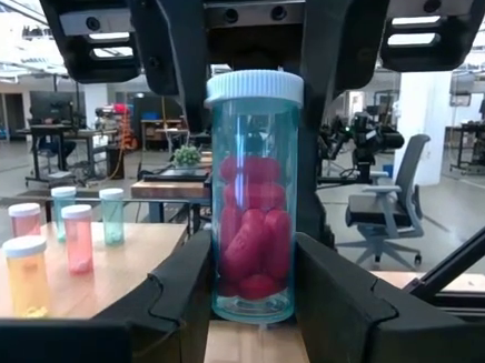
Which way does the yellow bottle located at column 25, row 249 slide in the picture if it's pulled toward the blue bottle located at column 255, row 101, right or left? -> Right
Suppose the camera were aimed squarely at the yellow bottle located at column 25, row 249. Which way, right or left, should it pan to center the blue bottle located at column 255, row 101? -> Right
Advising a photographer using on-camera flash on two matching objects: which risks being overexposed, the yellow bottle located at column 25, row 249 or the blue bottle located at column 255, row 101? -> The blue bottle
